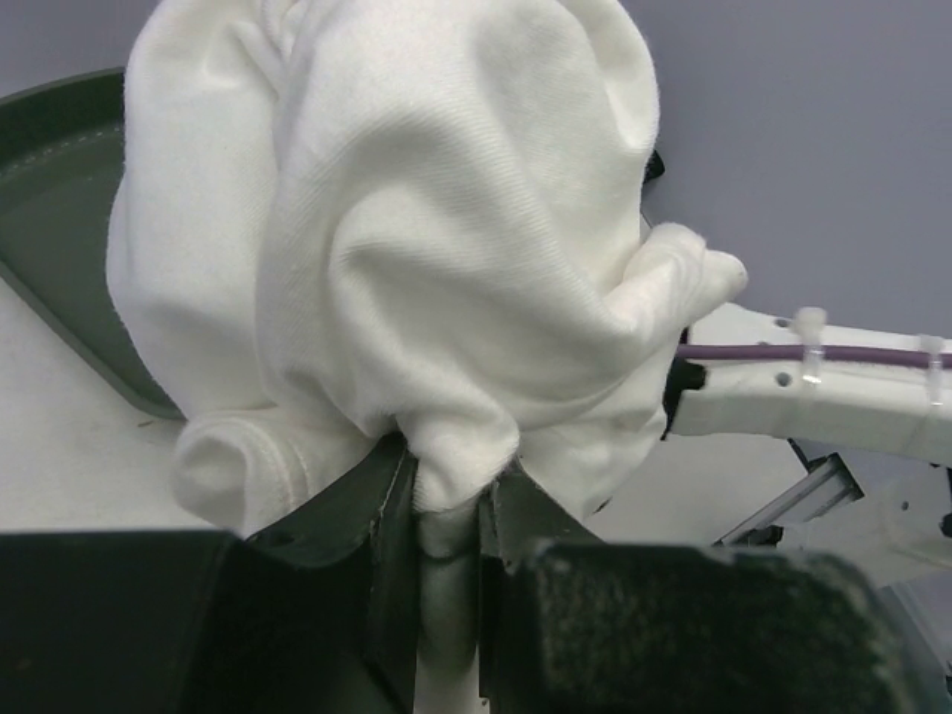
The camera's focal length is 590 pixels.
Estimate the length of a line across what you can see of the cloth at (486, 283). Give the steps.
Actual size ≈ 15.8 cm
Opposite edges: (109, 283), (743, 283)
Size in the image = 743 - 109 = 634 px
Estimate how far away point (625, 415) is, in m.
0.143
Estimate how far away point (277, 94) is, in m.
0.111
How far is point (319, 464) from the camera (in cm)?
12.1
